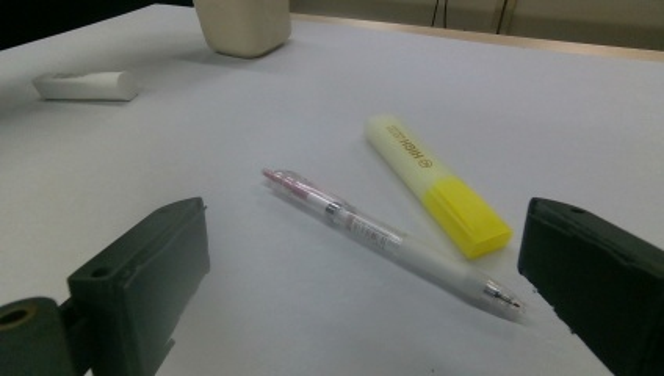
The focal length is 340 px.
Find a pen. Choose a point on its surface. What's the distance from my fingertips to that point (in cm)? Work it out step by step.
Where the fingertips would meet: pixel (358, 207), depth ≈ 11.2 cm
Pen: pixel (409, 253), depth ≈ 15.4 cm
Forward = object depth - fingertip depth = 15.4 - 11.2 = 4.2 cm
Right of the fingertips ≈ 2.6 cm
Down from the fingertips ≈ 2.3 cm
Total distance = √(forward² + right² + down²) = √(4.2² + 2.6² + 2.3²) = 5.4 cm
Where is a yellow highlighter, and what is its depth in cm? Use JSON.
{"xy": [479, 232], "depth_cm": 15.3}
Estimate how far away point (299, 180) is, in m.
0.19
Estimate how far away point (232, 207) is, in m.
0.19
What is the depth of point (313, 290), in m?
0.15
